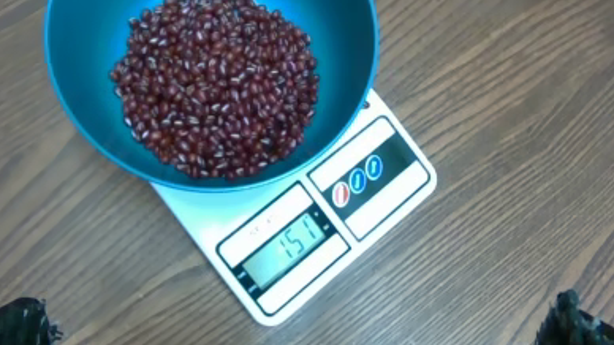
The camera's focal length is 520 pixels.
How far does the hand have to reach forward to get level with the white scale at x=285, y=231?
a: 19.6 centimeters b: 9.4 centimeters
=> a
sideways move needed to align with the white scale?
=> 1.0 centimeters left
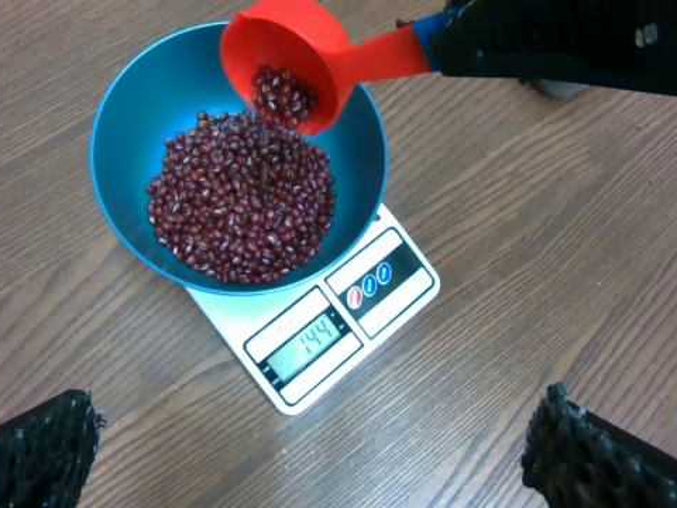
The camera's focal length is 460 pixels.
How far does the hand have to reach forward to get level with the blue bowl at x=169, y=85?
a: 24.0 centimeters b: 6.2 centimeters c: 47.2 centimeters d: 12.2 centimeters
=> a
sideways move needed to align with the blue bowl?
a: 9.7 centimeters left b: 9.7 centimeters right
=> a
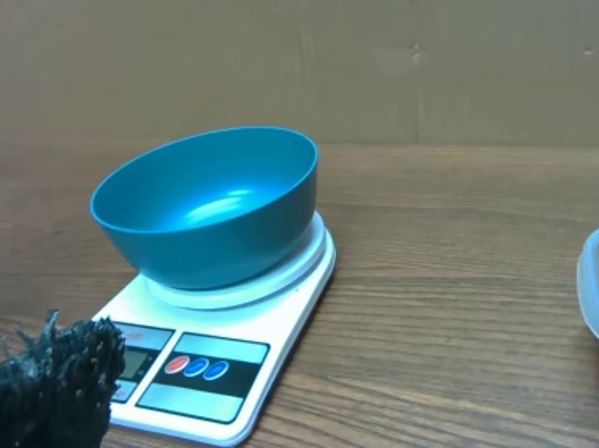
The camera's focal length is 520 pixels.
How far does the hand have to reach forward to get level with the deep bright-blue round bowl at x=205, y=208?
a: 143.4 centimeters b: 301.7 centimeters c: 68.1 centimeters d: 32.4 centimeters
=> d
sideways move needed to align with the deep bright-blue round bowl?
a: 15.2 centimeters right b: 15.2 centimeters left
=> b
